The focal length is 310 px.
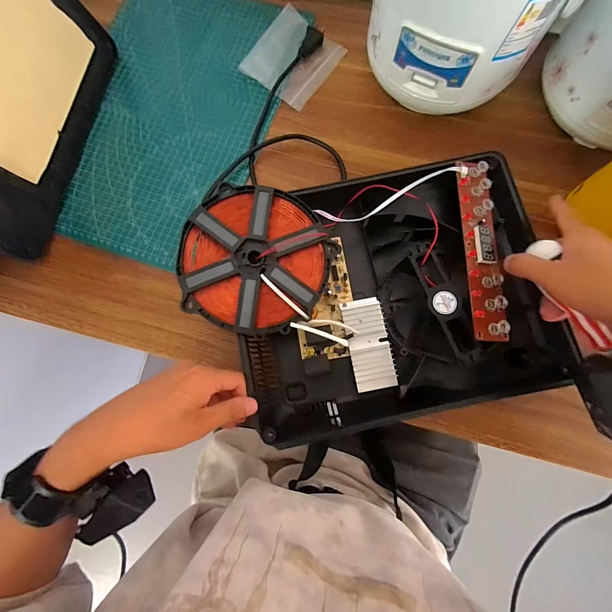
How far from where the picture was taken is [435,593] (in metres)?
0.276

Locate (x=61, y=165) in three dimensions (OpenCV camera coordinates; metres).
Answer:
(-0.325, -0.187, 0.410)

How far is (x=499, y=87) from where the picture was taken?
0.389 meters

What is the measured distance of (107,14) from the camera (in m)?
0.484

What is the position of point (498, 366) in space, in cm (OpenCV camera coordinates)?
(21.8, 6.8, 34.8)

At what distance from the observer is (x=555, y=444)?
327 millimetres

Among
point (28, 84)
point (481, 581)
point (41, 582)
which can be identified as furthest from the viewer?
point (481, 581)

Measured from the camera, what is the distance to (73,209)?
0.410 m

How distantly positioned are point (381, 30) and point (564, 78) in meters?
0.234

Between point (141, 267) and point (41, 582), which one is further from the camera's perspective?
point (141, 267)

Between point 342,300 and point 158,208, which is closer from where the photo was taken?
point 342,300

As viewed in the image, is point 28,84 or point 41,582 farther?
point 28,84

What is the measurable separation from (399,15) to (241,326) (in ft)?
1.249

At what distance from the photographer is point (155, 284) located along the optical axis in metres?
0.400

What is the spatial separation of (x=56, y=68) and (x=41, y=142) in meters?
0.102

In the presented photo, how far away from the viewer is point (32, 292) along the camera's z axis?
1.295 ft

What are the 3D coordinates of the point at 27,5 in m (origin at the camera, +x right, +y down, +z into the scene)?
(-0.327, -0.354, 0.362)

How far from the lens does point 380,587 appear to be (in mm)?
262

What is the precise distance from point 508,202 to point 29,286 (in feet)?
1.980

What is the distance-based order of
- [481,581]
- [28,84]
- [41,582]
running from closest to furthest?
[41,582]
[28,84]
[481,581]

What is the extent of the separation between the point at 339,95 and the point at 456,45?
0.535 feet

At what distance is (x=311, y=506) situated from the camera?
32.3 centimetres

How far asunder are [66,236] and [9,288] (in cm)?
9.5
